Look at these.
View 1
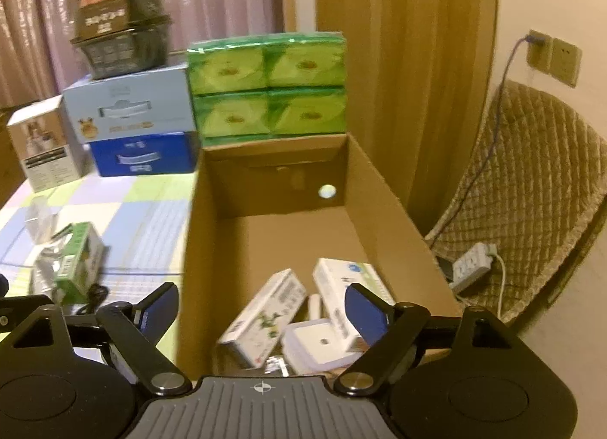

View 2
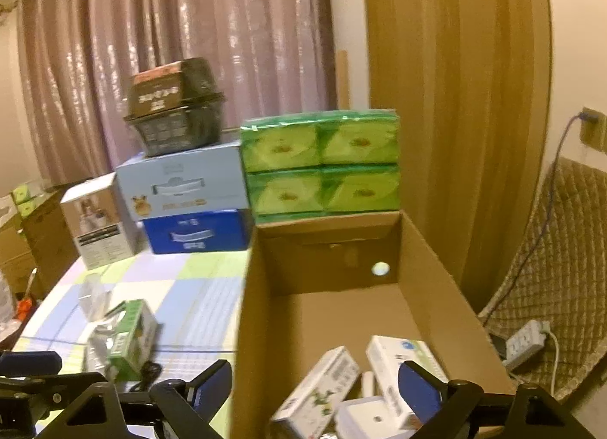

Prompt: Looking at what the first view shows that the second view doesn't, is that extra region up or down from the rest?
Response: down

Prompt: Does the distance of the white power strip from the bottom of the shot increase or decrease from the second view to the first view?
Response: increase

